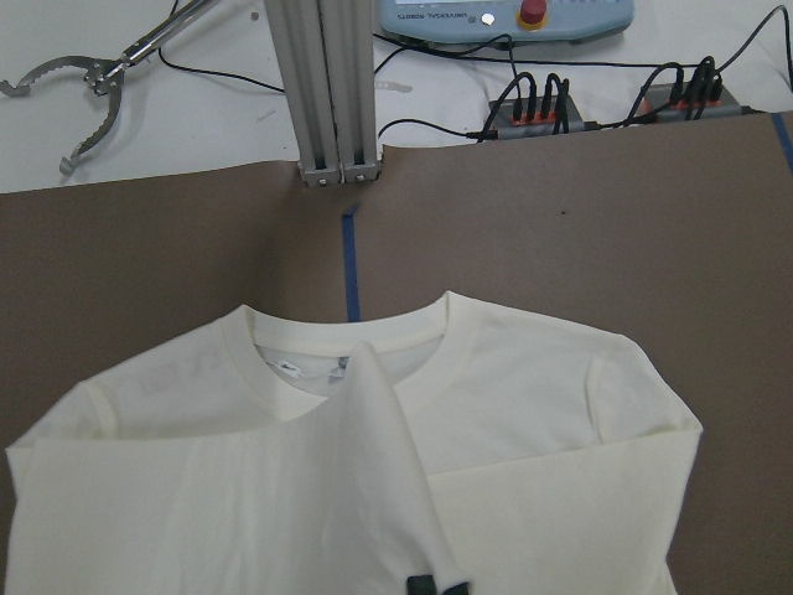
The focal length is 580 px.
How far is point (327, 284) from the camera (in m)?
0.47
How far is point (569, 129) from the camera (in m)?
0.61
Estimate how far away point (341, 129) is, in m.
0.44
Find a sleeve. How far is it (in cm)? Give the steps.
Pixel: (632, 402)
Edge pixels: (636, 345), (647, 433)
Span in the image = sqrt((647 - 636)^2 + (433 - 345)^2) = 89 px
Physical span ≈ 6.7 cm
Depth = focal length * physical span / span in the image = 580 * 6.7 / 89 = 43.7 cm
